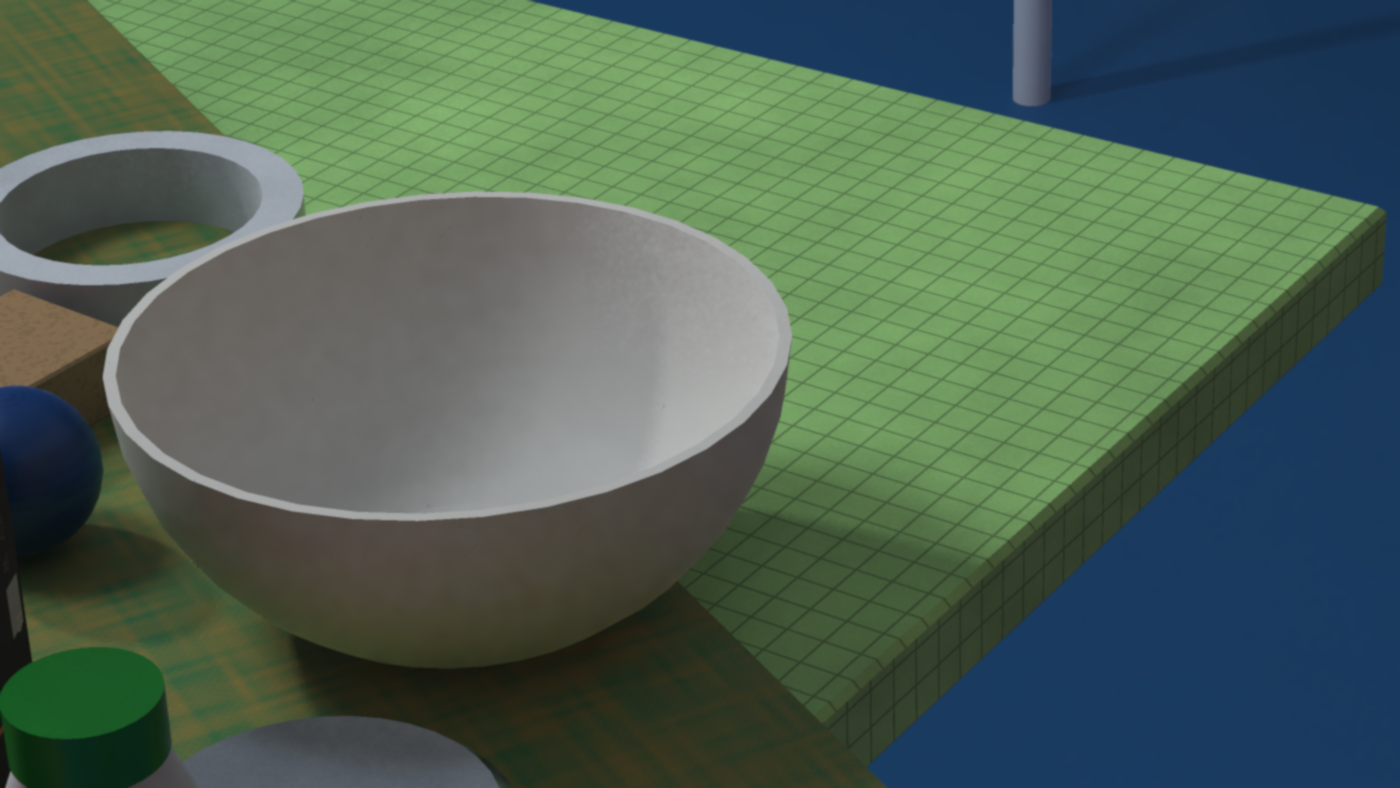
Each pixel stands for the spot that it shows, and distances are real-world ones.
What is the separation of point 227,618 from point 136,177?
227mm

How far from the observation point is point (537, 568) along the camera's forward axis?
78.5 cm

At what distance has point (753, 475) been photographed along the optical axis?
82.7 cm

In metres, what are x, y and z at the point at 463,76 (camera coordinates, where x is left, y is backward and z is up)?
(0.077, -1.150, 0.103)

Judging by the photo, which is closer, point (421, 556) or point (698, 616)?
point (421, 556)

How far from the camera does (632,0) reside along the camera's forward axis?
2833 mm

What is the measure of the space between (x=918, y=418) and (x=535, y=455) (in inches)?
4.20

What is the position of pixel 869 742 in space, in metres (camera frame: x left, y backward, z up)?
(-0.041, -0.849, -0.083)

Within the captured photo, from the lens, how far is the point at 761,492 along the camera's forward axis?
2.999ft

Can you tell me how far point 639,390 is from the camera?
2.965 ft

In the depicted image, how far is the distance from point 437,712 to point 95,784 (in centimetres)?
19.2

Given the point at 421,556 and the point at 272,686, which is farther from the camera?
the point at 272,686

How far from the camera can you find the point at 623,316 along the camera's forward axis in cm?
90.8

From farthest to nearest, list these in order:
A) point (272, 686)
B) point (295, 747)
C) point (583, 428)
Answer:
point (583, 428) > point (272, 686) > point (295, 747)

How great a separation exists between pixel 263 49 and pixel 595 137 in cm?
13.6

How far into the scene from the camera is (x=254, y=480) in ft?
2.909

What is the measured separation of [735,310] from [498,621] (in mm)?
121

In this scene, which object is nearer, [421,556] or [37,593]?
[421,556]

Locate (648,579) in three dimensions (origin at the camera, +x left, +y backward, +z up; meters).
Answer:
(0.012, -0.811, -0.042)

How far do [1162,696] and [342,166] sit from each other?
0.963 metres

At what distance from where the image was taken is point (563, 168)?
3.566 feet

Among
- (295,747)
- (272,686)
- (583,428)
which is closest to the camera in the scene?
(295,747)

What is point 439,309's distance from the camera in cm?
91.9
